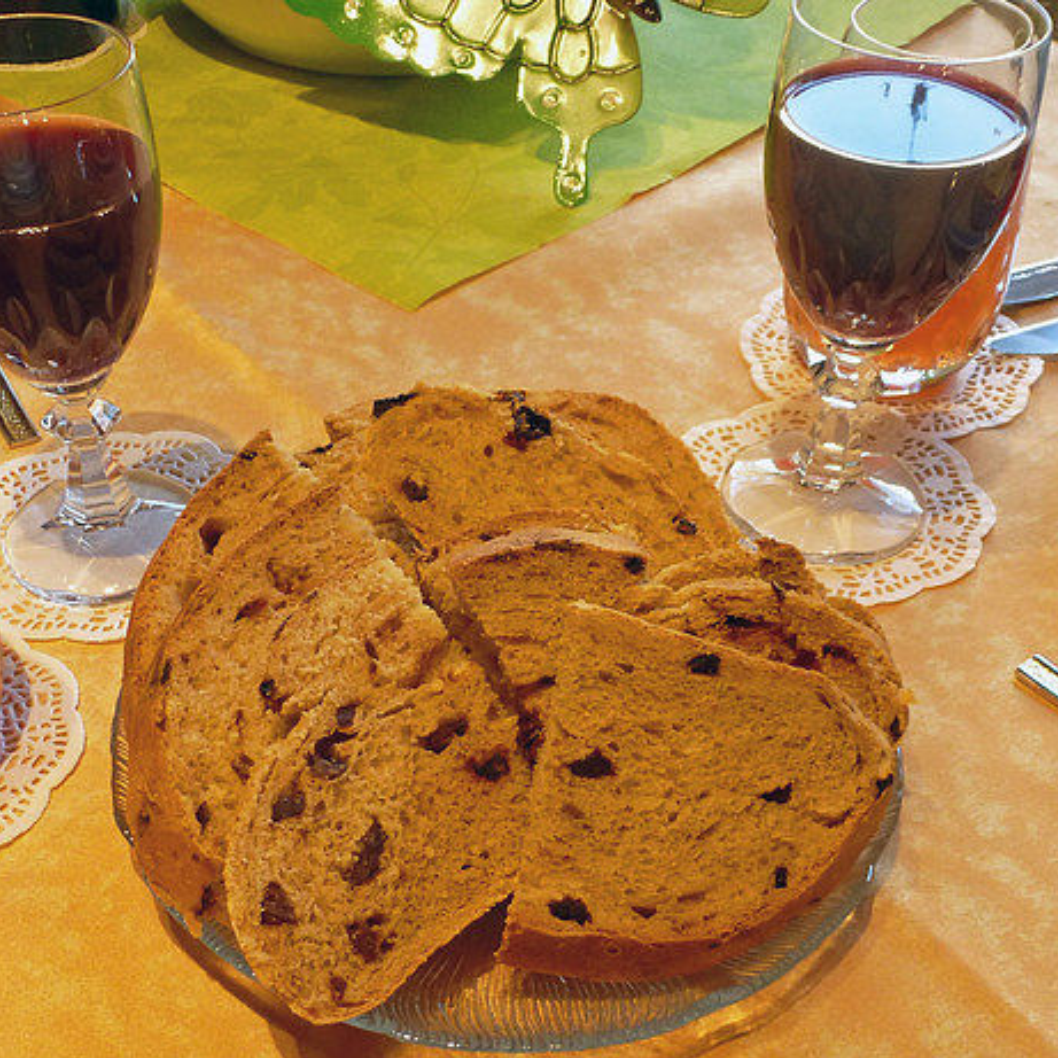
Q1. If I'm looking through this camera, how far away is the bread slice at [508, 473]? Round it. Write numbers in words.
A1. forty-six centimetres

Q2. Need depth of the stemmed wine glass at [40, 253] from the camera. Round it. Write numbers in words.
A2. forty-seven centimetres

